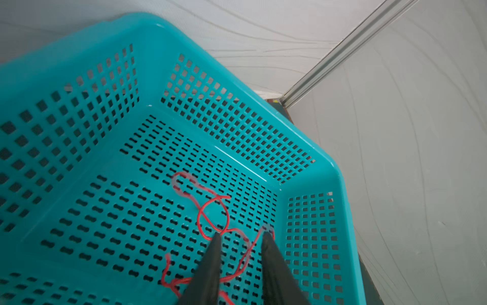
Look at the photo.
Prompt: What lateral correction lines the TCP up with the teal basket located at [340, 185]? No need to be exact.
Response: Roughly 16 centimeters to the right.

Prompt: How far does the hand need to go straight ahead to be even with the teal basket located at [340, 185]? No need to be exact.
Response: It's 15 centimeters.

